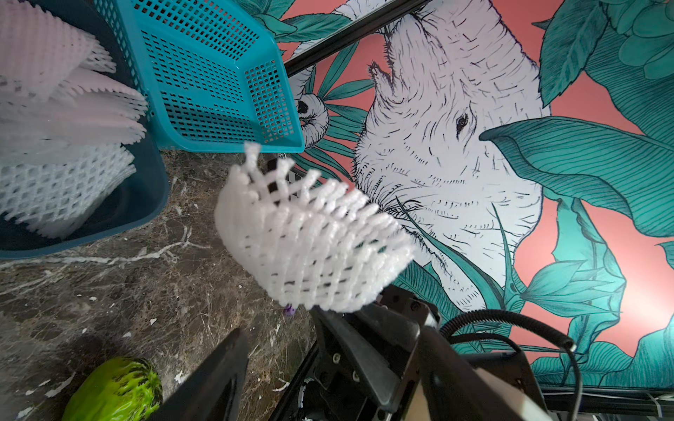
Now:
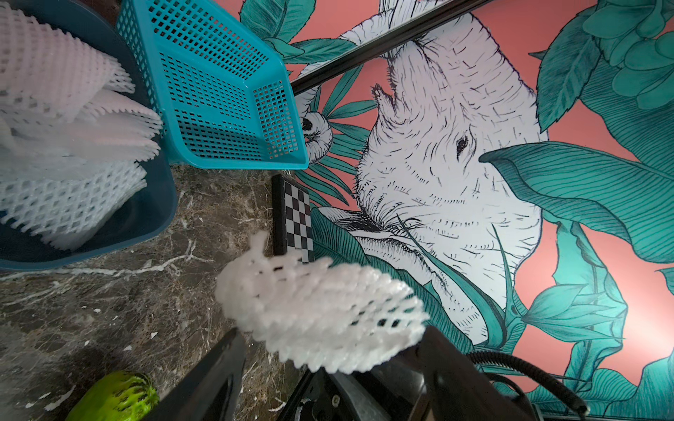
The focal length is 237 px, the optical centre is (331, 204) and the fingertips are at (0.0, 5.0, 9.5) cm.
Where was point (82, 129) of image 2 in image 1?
[59, 109]
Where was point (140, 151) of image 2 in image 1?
[124, 133]
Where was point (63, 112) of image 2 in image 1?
[35, 90]
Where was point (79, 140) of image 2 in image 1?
[56, 121]
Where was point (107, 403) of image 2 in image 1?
[108, 388]
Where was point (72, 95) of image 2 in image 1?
[44, 72]
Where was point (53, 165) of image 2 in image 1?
[31, 149]
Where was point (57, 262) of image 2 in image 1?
[46, 250]
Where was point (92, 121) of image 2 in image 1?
[69, 101]
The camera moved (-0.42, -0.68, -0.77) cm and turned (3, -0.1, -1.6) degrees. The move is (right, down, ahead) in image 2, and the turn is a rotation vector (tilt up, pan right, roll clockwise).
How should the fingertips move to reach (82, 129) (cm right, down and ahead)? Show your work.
Match in image 1: (59, 109)
Lens distortion: small, but non-square pixels can throw off triangulation
Estimated depth ~ 19.8 cm
Right of the camera ~ -20.9 cm
Down from the camera ~ -5.9 cm
From the fingertips = (right, down, depth) - fingertips = (-20.9, -5.9, 19.8) - (0.0, 5.0, 9.5) = (-20.9, -10.9, 10.3) cm
Is that point where the fingertips would close? no
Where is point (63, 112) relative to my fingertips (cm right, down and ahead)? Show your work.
Match in image 1: (35, 90)
Lens distortion: small
Corrected for the turn = (35, 90) rotated by (-3, 0.1, 1.6) degrees = (46, 97)
Shift in x = 46 - 63 = -17 px
Pixels from centre = 46 - 331 = -285 px
Depth = (focal length * move right - pixels from centre * move ahead) / shift = (237 * (-0.42) - (-285) * (-0.77)) / (-17) = (-99.54 - 219.45) / (-17) = -318.99 / (-17) = 18.8 cm
Right of the camera ~ -21.4 cm
Down from the camera ~ -6.9 cm
From the fingertips = (right, down, depth) - fingertips = (-21.4, -6.9, 18.8) - (0.0, 5.0, 9.5) = (-21.4, -11.9, 9.3) cm
Is that point where the fingertips would close? no
